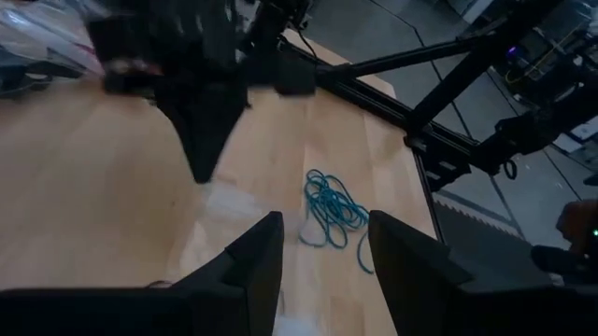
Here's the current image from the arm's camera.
point column 562, row 166 z distance from camera (mm):
3773
lens-to-point column 408, row 95 distance (mm):
2919
viewer distance to point column 98, row 272 (mm):
239
point column 550, row 237-point column 571, row 124 closer to camera:
point column 571, row 124
measured depth of point column 207, row 35 (mm):
214
depth at point column 398, row 125 (mm):
660
